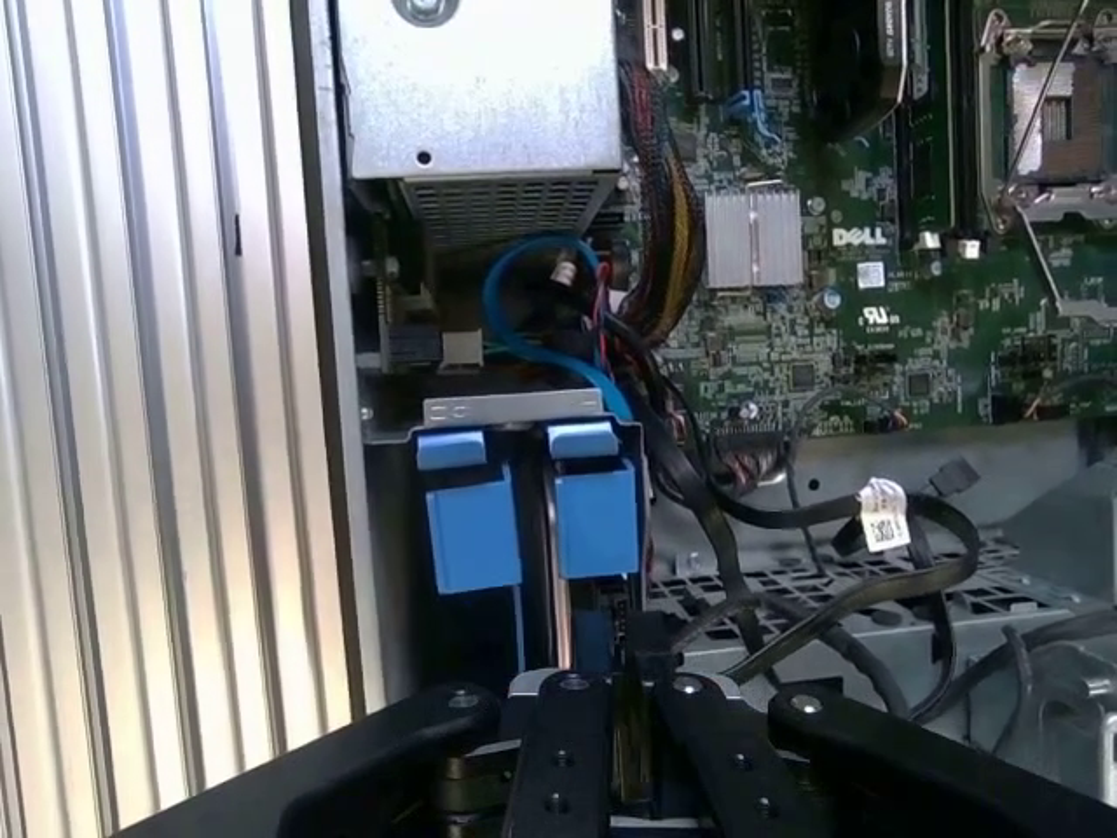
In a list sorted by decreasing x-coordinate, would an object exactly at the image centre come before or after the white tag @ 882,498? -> After
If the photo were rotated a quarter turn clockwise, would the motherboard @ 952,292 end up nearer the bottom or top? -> Bottom
